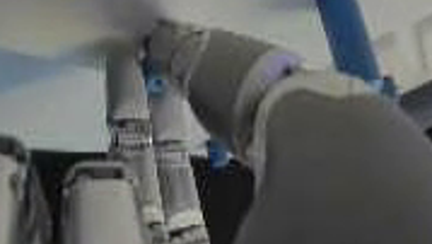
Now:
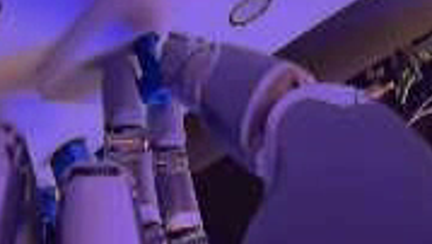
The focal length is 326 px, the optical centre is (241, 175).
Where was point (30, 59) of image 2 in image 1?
out of view
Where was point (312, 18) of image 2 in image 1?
out of view
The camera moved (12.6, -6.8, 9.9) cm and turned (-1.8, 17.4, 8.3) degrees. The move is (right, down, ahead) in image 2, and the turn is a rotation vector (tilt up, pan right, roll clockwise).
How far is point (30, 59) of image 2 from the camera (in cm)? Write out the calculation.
Same point in image 1: out of view, so can't triangulate
Depth ≈ 9.7 cm
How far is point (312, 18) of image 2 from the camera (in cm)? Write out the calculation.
Same point in image 1: out of view, so can't triangulate
Depth ≈ 21.6 cm
